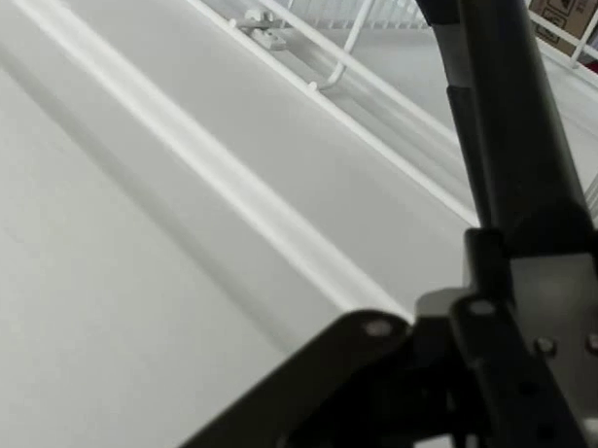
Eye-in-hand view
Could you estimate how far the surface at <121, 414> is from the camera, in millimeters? 195 millimeters
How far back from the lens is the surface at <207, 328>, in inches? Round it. 9 inches
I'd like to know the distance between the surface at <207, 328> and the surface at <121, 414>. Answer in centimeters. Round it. 4 centimeters
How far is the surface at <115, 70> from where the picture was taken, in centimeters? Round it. 32 centimeters
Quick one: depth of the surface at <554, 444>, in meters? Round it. 0.08 meters
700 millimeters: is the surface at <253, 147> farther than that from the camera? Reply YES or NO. NO
